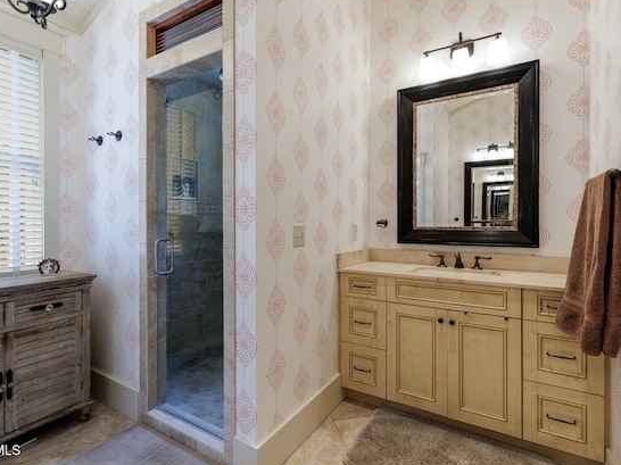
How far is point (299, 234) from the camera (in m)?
1.965
